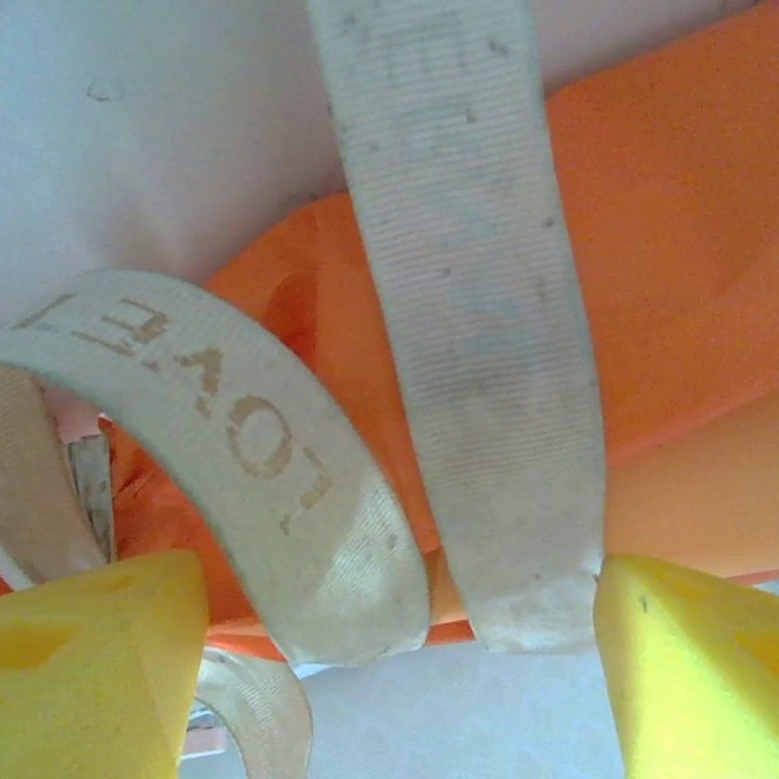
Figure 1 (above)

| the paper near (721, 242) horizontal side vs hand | Right |
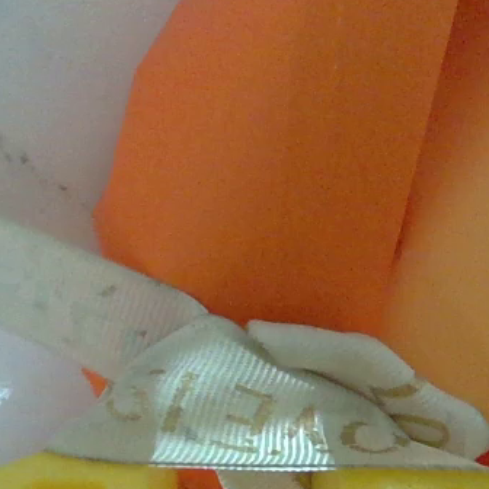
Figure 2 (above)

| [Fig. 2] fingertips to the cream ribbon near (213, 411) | Left 0 centimeters, up 2 centimeters, back 1 centimeter |
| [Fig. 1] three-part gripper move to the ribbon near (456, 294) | Right 1 centimeter, up 4 centimeters, forward 1 centimeter |
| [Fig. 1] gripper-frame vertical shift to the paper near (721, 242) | Up 5 centimeters |
